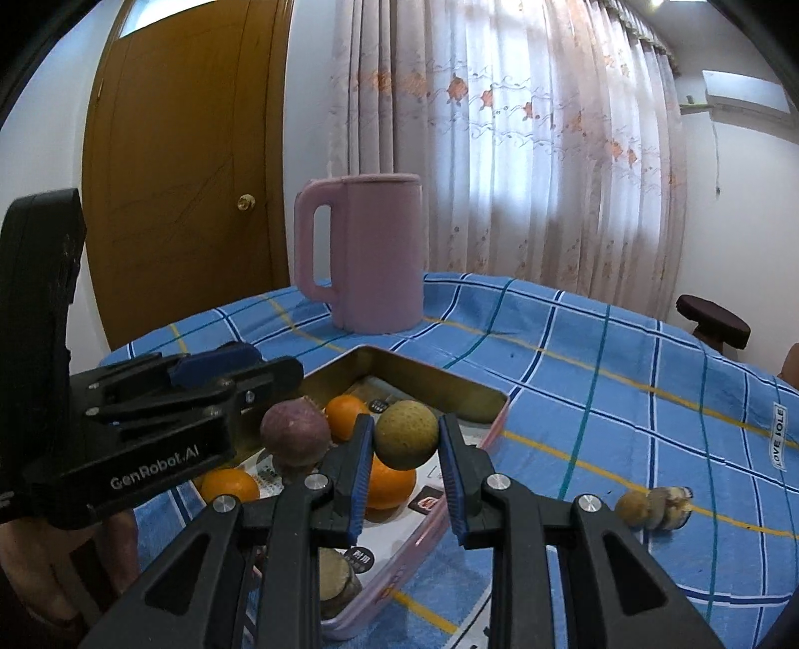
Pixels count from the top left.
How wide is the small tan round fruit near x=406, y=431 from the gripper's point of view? 24 millimeters
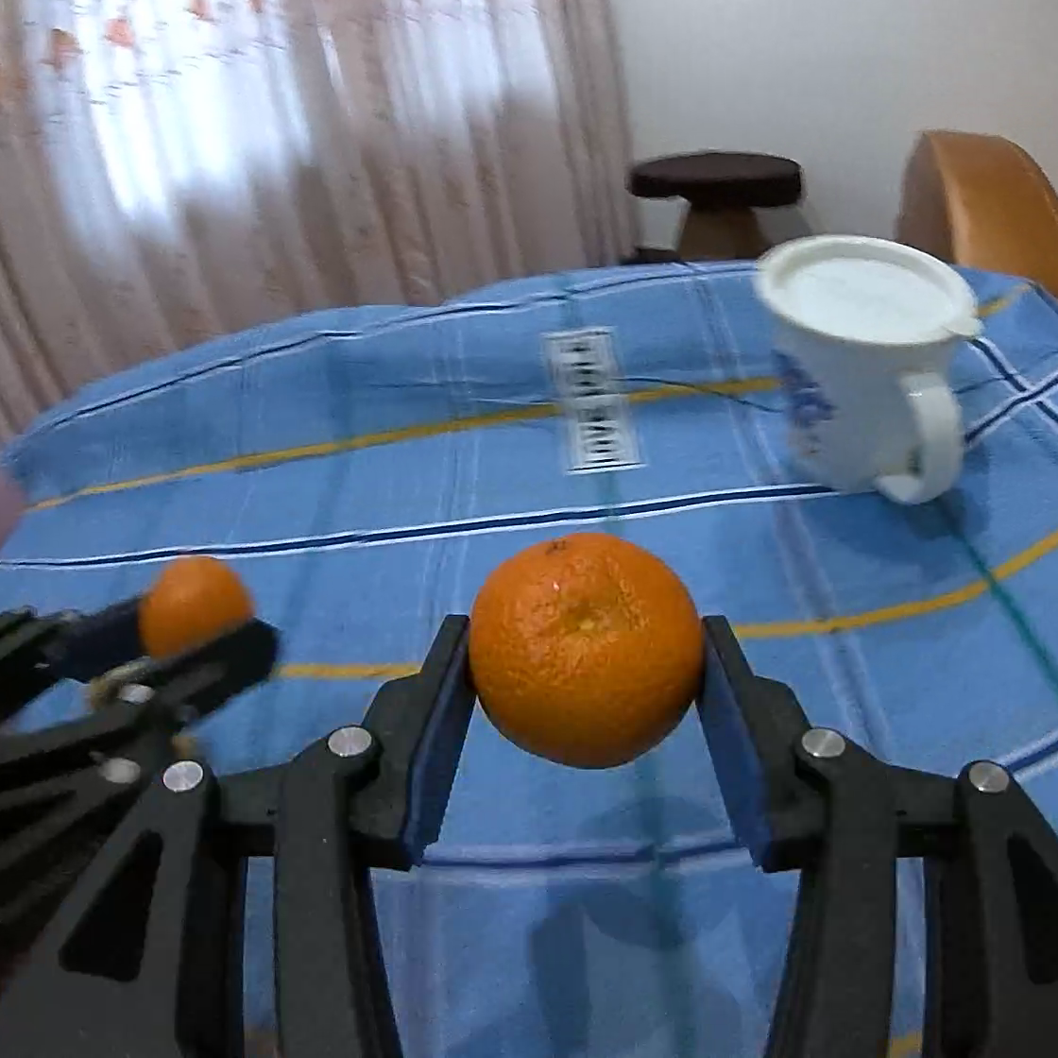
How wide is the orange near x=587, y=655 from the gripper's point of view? 43 millimeters
